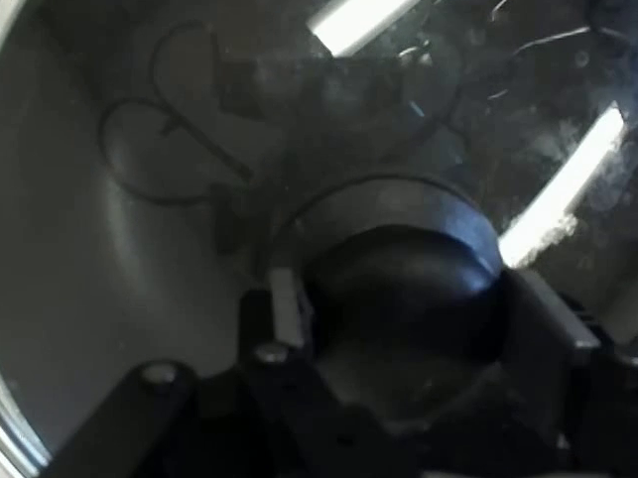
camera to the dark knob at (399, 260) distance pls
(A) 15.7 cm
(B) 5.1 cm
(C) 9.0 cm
A

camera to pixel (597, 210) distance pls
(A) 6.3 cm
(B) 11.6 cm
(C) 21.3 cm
C

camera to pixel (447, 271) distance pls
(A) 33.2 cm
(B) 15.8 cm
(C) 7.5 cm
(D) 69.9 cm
B

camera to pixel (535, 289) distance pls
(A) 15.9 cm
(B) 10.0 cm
A

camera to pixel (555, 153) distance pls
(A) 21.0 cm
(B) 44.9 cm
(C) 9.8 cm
A

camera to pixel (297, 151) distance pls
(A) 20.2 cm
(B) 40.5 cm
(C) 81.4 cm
A

